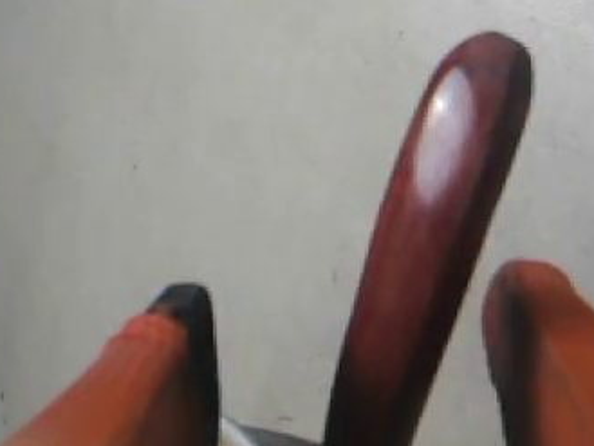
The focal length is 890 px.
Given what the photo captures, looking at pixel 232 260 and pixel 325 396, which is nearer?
pixel 325 396

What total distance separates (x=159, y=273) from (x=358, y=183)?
0.120 m

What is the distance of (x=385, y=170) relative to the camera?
0.211 metres

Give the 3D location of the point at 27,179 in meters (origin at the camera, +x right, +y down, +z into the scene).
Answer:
(-0.133, -0.022, 0.451)

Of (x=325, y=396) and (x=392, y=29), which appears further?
(x=325, y=396)

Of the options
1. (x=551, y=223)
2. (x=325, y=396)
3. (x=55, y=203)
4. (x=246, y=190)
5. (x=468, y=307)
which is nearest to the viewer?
(x=551, y=223)

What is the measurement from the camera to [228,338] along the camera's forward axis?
0.909 ft

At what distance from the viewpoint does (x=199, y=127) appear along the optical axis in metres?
0.294

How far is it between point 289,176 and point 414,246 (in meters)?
0.149

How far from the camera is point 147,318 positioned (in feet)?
0.353

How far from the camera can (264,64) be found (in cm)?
25.8

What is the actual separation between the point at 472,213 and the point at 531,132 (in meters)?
0.082

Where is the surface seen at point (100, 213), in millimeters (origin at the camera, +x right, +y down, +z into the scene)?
(-79, -4, 368)

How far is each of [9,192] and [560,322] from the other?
0.417m

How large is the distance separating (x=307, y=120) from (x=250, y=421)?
89 mm

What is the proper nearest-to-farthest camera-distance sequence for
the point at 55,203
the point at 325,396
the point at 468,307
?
the point at 468,307 < the point at 325,396 < the point at 55,203

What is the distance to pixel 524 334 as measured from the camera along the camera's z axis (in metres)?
0.110

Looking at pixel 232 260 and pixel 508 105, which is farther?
pixel 232 260

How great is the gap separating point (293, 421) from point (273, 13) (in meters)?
0.113

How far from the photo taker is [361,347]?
0.360 feet

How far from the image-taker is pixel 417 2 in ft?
0.655

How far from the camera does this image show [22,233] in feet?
1.500

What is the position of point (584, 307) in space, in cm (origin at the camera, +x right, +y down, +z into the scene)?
(3.4, 1.0, 10.6)
